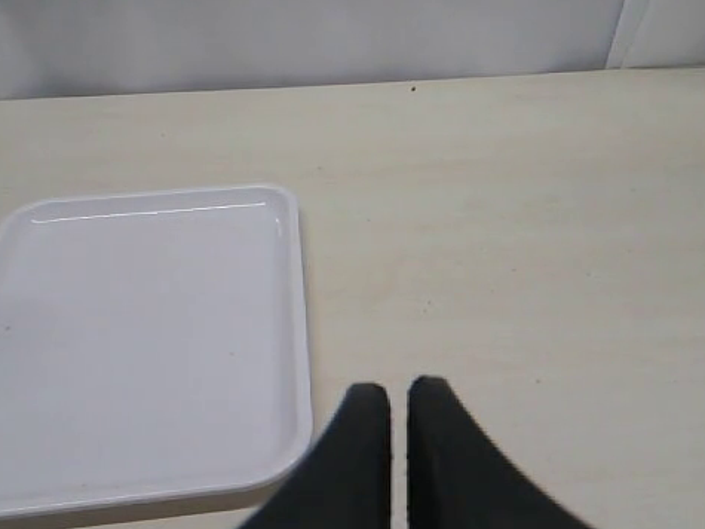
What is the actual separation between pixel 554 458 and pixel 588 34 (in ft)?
1.681

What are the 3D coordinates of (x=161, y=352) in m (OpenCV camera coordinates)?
(-0.104, 0.048, 0.402)

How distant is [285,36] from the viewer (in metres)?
0.700

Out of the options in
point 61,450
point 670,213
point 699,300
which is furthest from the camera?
point 670,213

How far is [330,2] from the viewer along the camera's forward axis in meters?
0.683

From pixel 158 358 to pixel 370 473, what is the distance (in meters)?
0.330

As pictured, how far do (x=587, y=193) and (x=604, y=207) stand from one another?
0.070ft

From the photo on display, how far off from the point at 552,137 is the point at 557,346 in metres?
0.270

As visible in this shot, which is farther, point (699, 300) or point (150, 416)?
point (699, 300)

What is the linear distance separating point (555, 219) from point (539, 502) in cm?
44.9

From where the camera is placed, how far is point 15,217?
510mm

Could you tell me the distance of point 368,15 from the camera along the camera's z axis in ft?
2.274

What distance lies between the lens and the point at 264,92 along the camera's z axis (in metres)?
0.715

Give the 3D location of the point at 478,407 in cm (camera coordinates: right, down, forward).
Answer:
(6.3, 7.1, 36.2)

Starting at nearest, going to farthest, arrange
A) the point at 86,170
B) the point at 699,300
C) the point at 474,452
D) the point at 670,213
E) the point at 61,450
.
1. the point at 474,452
2. the point at 61,450
3. the point at 699,300
4. the point at 670,213
5. the point at 86,170

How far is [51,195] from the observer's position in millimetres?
553

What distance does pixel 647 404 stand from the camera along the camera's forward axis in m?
0.361

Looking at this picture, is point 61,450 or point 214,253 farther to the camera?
point 214,253

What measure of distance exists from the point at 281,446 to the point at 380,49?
47.7cm

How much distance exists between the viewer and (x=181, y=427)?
0.357 m

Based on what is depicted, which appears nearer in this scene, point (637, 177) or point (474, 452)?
point (474, 452)

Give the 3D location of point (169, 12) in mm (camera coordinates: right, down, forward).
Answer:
(-167, -231, 678)

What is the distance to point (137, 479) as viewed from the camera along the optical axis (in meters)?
0.333
